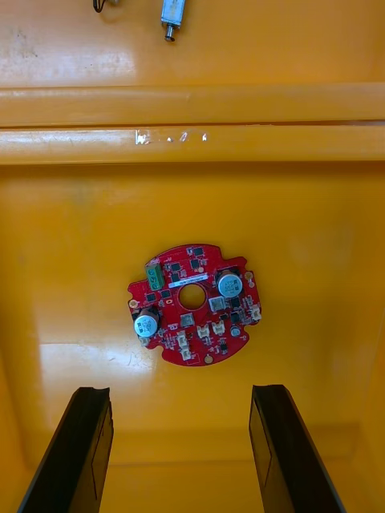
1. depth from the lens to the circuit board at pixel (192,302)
22.7 centimetres.
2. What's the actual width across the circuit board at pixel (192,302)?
8.8 centimetres.
